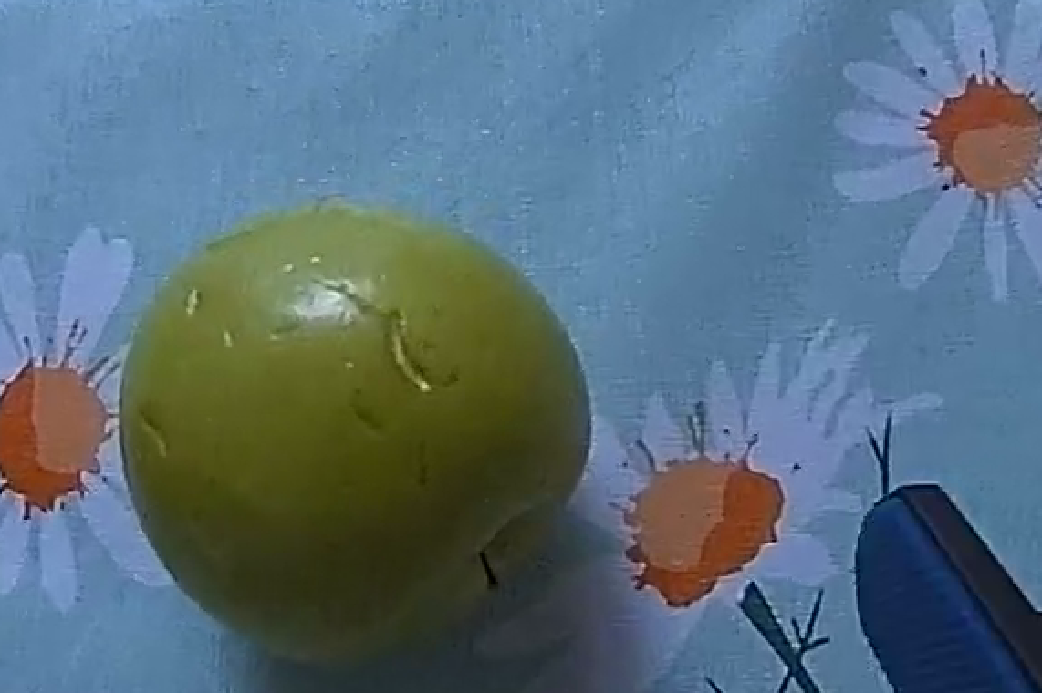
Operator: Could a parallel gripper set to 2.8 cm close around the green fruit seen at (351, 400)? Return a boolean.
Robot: False
